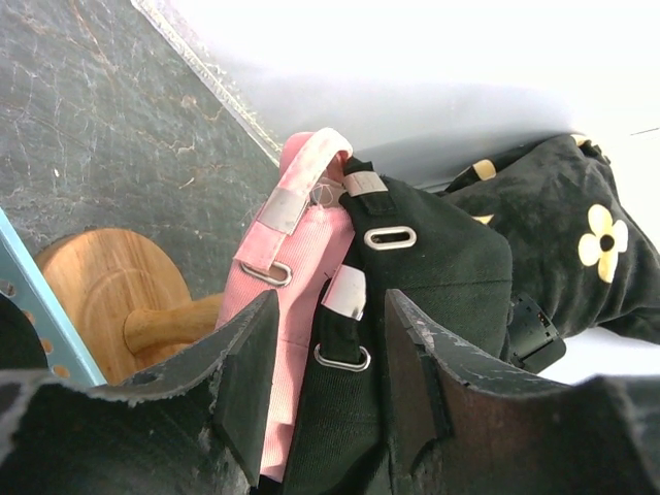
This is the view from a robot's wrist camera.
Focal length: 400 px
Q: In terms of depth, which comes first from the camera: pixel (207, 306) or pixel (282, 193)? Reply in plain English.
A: Should be pixel (282, 193).
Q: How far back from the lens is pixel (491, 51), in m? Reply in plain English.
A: Roughly 0.532m.
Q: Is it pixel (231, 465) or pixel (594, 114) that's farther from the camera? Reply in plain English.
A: pixel (594, 114)
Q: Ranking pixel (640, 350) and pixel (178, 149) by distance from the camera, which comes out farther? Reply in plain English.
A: It's pixel (640, 350).
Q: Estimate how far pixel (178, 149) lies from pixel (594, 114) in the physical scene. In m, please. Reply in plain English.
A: roughly 0.705m
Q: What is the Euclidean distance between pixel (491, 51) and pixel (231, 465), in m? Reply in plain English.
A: Somewhere around 0.591m.
